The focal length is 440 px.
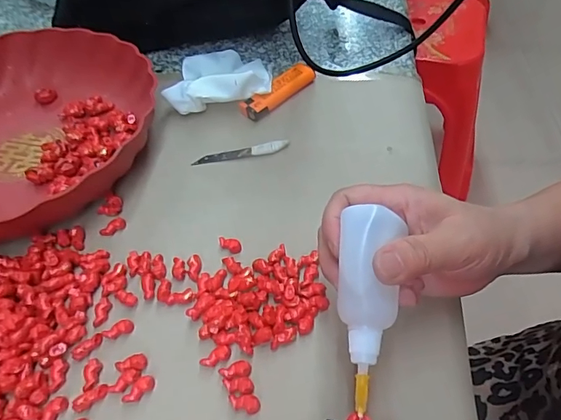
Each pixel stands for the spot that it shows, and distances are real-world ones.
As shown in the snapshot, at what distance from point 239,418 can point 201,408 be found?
0.022 meters

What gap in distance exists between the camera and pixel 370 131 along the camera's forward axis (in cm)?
38.3

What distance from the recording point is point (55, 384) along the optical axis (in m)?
0.276

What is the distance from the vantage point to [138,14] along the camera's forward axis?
1.533ft

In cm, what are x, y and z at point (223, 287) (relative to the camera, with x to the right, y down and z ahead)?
(-3.7, 5.1, 30.1)

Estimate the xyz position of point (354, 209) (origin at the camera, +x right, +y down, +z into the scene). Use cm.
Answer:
(4.1, 0.0, 23.5)

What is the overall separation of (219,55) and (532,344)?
42.2 cm

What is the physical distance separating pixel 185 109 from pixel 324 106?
0.130 m

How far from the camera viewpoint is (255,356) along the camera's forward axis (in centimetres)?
27.7

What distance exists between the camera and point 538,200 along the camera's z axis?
0.948 ft

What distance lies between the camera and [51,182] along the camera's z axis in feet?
1.257

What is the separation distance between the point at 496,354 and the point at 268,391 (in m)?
0.270

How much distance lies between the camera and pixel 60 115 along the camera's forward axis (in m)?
0.436

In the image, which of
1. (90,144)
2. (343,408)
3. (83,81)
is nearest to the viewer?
(343,408)

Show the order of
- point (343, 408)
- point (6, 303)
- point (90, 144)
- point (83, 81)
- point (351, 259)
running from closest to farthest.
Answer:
point (351, 259) < point (343, 408) < point (6, 303) < point (90, 144) < point (83, 81)

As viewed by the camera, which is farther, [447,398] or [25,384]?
[25,384]

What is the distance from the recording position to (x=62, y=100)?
1.514 feet

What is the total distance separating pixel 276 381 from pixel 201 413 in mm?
44

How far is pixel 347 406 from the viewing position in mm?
251

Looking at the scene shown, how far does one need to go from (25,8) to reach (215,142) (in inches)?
15.63

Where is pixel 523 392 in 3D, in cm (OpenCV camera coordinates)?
(19.9, 14.9, 34.7)

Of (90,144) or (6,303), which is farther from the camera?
(90,144)

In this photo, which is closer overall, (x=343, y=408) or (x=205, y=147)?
(x=343, y=408)
